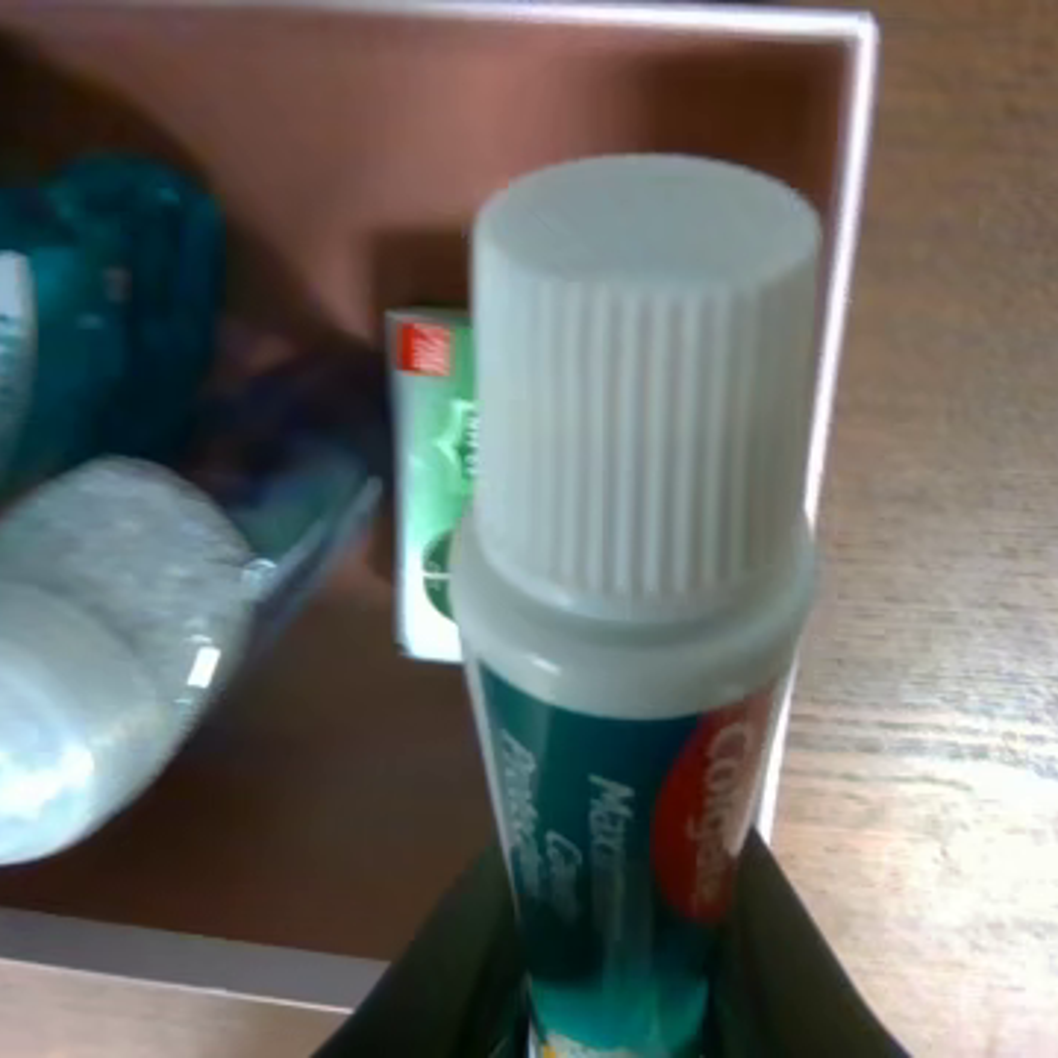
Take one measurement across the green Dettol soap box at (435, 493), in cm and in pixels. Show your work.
Real size ~ 8.7 cm
Opposite edges: (430, 309), (441, 658)
Size in the image = sqrt((441 - 430)**2 + (658 - 309)**2) = 349 px
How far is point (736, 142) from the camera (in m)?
0.214
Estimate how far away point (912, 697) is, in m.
0.263
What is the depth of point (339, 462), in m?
0.221
